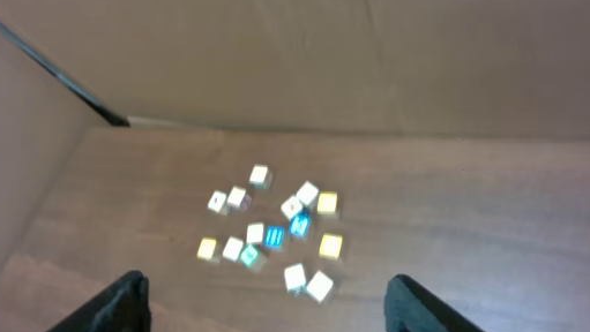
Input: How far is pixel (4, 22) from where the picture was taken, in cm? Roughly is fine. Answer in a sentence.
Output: It's about 80 centimetres away.
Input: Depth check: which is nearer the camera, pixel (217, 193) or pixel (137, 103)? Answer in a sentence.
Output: The nearer one is pixel (217, 193).
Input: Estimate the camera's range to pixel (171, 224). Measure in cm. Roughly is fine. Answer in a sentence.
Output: That's 75 centimetres.
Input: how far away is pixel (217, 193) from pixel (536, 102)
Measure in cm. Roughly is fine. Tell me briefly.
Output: Roughly 52 centimetres.
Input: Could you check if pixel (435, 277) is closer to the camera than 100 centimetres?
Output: yes
